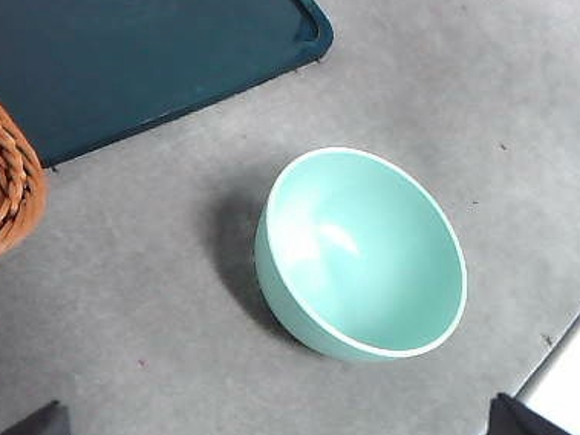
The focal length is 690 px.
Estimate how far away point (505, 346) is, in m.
0.45
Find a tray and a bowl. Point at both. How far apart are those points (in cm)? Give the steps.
Tray: pixel (89, 11), depth ≈ 41.1 cm
Bowl: pixel (363, 255), depth ≈ 41.7 cm
Difference across the image ≈ 21.7 cm
Depth difference = 41.7 - 41.1 = 0.6 cm
Total distance = √(difference across the image² + depth difference²) = √(21.7² + 0.6²) = 21.7 cm
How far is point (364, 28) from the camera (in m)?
0.53
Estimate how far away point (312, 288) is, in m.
0.40
